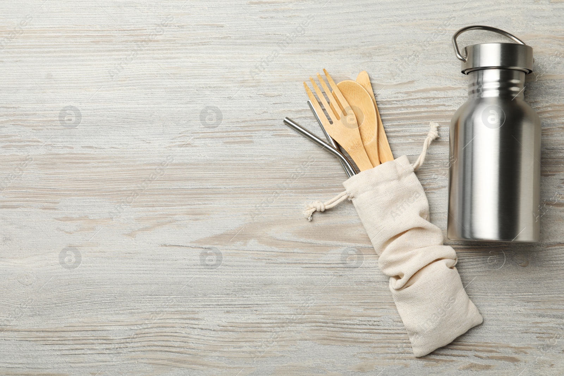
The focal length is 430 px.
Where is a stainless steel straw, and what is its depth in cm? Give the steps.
Location: (328, 137)
Edges: (308, 100), (350, 176)
Apparent size = √((350 − 308)² + (176 − 100)²) = 87 px
Actual size ≈ 8.2 cm
Distance = focal length × actual size / apparent size = 430 × 8.2 / 87 = 40.5 cm
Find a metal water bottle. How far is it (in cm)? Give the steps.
Location: (494, 147)
Edges: (494, 240), (496, 29)
Apparent size = √((496 − 494)² + (240 − 29)²) = 211 px
Actual size ≈ 17.8 cm
Distance = focal length × actual size / apparent size = 430 × 17.8 / 211 = 36.3 cm
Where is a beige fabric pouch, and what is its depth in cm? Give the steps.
Location: (411, 251)
Edges: (375, 167), (448, 343)
Apparent size = √((448 − 375)² + (343 − 167)²) = 191 px
Actual size ≈ 17.2 cm
Distance = focal length × actual size / apparent size = 430 × 17.2 / 191 = 38.7 cm
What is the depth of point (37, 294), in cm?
42.6
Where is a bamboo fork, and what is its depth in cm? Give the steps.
Location: (339, 120)
Edges: (317, 74), (366, 168)
Apparent size = √((366 − 317)² + (168 − 74)²) = 106 px
Actual size ≈ 10.0 cm
Distance = focal length × actual size / apparent size = 430 × 10.0 / 106 = 40.6 cm
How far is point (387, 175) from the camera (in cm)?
39.5
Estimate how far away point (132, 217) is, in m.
0.426
